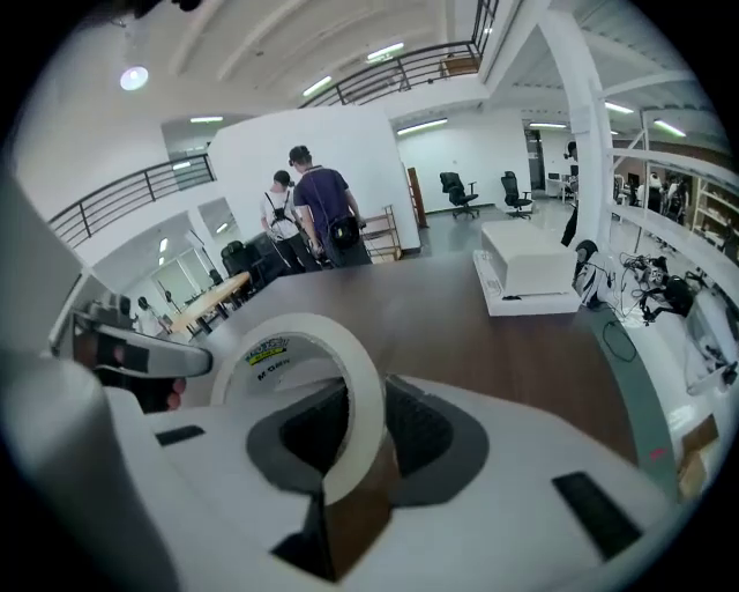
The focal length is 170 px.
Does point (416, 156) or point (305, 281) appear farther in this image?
point (416, 156)

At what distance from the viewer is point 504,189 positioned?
10.958 ft

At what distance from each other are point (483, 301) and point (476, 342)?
12.0 cm

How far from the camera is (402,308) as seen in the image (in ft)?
1.360

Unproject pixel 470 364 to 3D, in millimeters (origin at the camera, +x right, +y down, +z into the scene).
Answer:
(161, 115, 239)

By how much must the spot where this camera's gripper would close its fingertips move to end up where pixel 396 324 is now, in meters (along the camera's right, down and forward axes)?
(0.069, 0.019, 0.266)

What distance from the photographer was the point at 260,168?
8.172 ft

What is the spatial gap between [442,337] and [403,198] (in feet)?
7.832

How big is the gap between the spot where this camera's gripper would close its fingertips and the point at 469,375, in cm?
21.2

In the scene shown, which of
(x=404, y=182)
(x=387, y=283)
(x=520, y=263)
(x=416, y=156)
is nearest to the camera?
(x=520, y=263)

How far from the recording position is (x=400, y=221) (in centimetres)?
241.1

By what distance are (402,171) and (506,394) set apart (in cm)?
255.3

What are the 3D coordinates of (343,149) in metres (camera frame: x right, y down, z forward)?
(-0.349, -1.996, 2.040)

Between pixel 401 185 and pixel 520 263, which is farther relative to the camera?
pixel 401 185

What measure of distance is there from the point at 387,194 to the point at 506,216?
2.871 metres

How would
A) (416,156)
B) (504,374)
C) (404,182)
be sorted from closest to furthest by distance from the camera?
(504,374) < (404,182) < (416,156)

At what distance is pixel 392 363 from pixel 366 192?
255.2 cm

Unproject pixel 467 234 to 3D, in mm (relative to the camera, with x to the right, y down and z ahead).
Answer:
(1762, -1024, 2782)

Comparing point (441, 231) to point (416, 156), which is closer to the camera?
point (441, 231)

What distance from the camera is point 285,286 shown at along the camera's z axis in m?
0.828

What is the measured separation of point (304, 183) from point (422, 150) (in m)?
4.062

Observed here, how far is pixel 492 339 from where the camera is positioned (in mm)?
260

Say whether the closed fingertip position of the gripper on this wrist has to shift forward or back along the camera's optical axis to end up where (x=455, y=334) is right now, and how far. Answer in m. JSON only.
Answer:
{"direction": "forward", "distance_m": 0.191}

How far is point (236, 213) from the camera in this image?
3285mm

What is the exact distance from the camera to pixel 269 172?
2510 millimetres

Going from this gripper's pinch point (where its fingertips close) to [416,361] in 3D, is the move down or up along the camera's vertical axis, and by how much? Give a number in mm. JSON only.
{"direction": "down", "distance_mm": 67}

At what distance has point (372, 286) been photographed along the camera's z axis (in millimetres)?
552
